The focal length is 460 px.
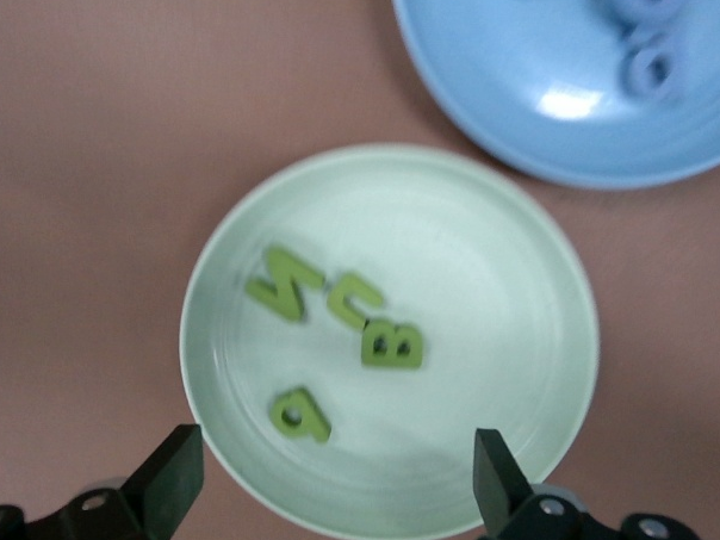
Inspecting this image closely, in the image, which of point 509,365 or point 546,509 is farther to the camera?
point 509,365

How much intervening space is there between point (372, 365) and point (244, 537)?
0.137 metres

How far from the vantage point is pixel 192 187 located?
233 mm

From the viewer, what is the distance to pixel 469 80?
0.198m

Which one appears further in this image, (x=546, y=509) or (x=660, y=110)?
(x=660, y=110)

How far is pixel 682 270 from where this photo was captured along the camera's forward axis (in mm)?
223

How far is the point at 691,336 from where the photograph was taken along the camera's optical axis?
22.8cm

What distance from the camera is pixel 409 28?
0.190m

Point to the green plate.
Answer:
(508, 284)

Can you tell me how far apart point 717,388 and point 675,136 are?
0.432 feet

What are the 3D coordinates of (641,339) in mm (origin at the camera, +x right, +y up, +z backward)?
(143, -35, -230)

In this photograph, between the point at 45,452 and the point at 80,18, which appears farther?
the point at 45,452

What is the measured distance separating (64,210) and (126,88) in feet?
0.232

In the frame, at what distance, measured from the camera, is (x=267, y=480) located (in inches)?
9.10

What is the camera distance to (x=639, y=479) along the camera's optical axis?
24.3 centimetres

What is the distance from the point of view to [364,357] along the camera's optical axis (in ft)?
0.752

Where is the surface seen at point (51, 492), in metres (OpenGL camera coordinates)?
(-0.181, -0.131, -0.271)
